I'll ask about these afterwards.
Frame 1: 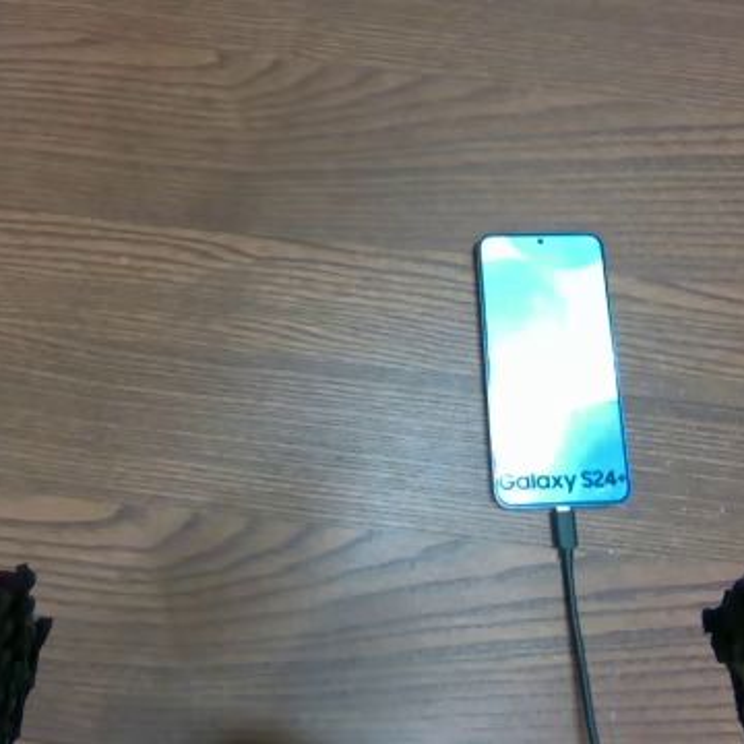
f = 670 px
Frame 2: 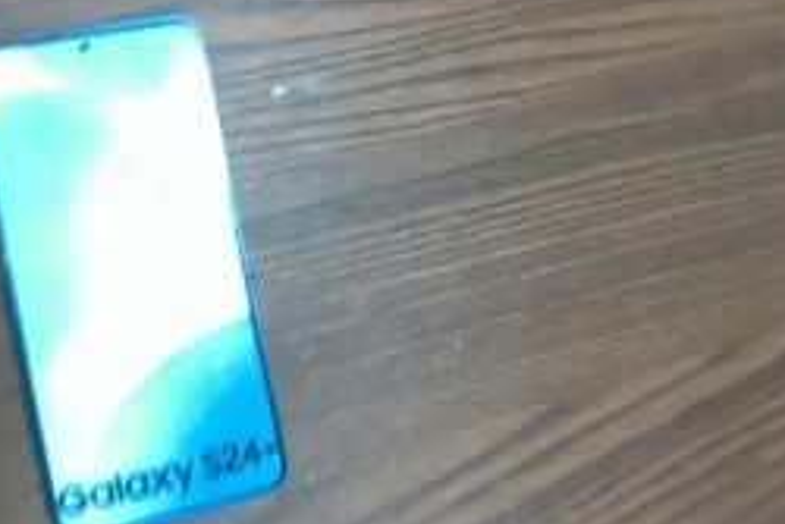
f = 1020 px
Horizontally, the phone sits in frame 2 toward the left.
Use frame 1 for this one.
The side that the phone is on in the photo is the right.
